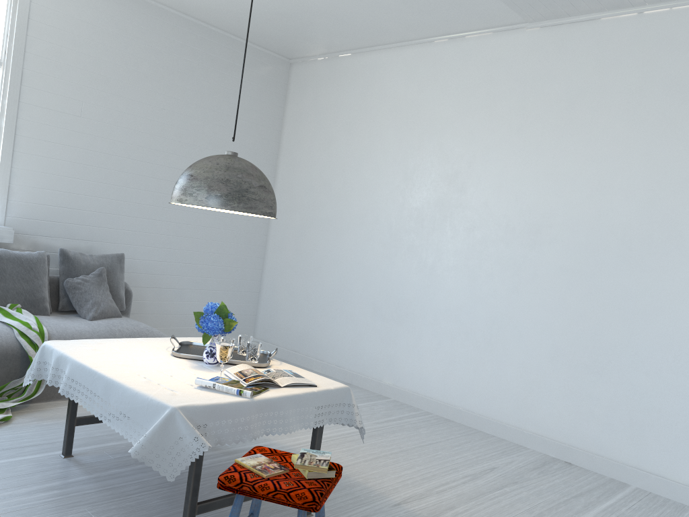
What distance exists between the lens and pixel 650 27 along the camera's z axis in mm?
4651

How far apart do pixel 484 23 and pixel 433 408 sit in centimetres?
363

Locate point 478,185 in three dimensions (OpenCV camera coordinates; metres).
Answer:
(1.25, -0.79, 5.60)

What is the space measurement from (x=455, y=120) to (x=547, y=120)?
0.95 m

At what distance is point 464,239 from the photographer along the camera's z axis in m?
5.66

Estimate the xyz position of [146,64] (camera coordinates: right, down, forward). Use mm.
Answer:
(-2049, -2113, 6170)

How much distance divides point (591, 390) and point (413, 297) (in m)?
1.91

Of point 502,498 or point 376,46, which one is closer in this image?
point 502,498

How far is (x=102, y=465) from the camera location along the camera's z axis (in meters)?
3.54

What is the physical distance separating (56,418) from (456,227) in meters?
3.75

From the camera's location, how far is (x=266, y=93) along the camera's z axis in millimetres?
7325

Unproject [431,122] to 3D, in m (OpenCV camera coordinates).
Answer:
(0.88, -1.47, 6.00)

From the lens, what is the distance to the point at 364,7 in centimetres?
549

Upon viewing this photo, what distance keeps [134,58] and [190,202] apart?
3755 millimetres

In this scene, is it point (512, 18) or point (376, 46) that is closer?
point (512, 18)

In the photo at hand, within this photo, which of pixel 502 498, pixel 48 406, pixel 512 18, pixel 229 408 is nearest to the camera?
pixel 229 408

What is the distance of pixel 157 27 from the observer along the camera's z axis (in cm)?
620

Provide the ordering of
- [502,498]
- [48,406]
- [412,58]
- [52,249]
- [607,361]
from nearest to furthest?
[502,498] → [48,406] → [607,361] → [52,249] → [412,58]

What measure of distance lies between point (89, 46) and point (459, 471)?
200 inches

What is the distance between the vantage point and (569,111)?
16.6ft

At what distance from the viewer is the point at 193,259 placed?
22.6 ft

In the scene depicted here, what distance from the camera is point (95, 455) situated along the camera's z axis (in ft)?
12.0

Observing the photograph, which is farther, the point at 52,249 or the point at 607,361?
the point at 52,249
